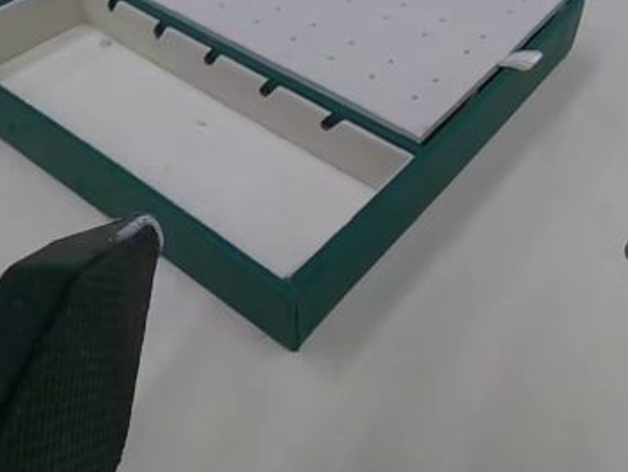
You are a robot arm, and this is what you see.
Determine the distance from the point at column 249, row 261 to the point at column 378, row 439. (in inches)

approximately 1.8 in

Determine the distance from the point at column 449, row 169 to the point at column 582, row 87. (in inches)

approximately 2.7 in

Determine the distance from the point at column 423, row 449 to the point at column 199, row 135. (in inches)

approximately 4.3 in

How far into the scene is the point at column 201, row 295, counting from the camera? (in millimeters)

approximately 173 mm

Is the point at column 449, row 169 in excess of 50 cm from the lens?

no

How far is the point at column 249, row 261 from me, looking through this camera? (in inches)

approximately 6.1 in

